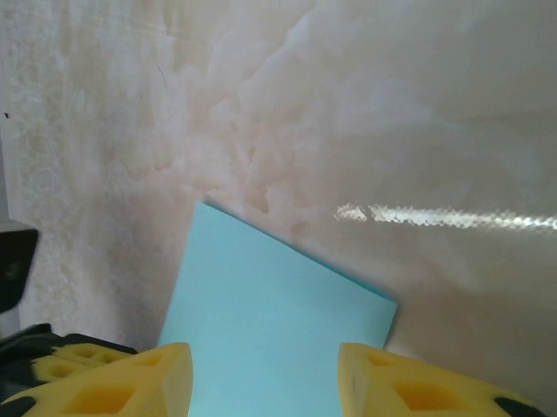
> What is the distance between the camera and the teal paper at (264, 315)? No need to be exact.
14 centimetres
